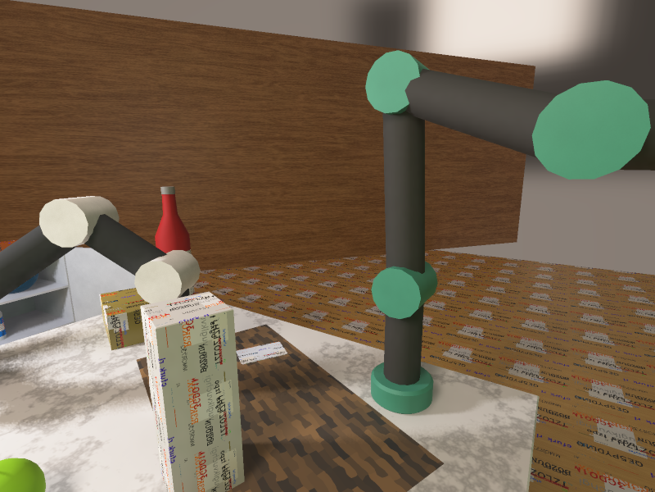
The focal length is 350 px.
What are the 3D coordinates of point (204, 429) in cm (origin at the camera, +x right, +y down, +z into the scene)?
(-12.0, 17.9, 34.0)

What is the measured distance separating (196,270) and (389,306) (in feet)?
0.94

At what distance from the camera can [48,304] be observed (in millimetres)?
1486

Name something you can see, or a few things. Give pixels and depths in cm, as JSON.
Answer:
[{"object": "box", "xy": [195, 392], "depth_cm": 32.9}, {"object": "card", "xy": [260, 353], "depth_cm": 65.2}]

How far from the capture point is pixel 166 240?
800 millimetres

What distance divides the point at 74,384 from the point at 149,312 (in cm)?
36.6

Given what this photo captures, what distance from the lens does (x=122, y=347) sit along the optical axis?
677mm

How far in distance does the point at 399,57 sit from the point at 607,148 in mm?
244

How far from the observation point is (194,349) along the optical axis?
1.056 feet

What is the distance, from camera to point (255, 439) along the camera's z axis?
44.0 cm

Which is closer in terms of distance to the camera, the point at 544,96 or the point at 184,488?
the point at 544,96

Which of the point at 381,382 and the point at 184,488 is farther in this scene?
the point at 381,382

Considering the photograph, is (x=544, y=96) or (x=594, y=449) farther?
(x=594, y=449)

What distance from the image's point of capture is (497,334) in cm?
231.4

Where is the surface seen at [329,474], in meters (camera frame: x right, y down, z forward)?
(0.002, 0.255, 0.389)

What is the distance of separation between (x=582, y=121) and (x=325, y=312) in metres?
2.53

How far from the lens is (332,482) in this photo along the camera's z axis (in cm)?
37.9

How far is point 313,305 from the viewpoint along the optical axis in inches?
111.75
